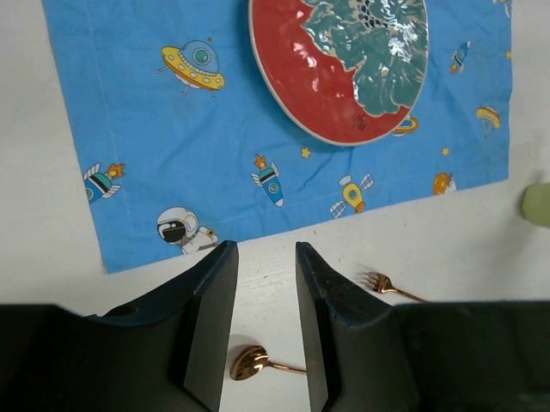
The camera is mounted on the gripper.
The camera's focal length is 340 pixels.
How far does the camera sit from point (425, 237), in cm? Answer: 44.6 centimetres
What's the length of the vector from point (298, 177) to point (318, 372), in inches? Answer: 11.3 inches
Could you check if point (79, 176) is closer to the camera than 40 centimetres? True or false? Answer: true
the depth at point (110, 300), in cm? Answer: 29.2 centimetres
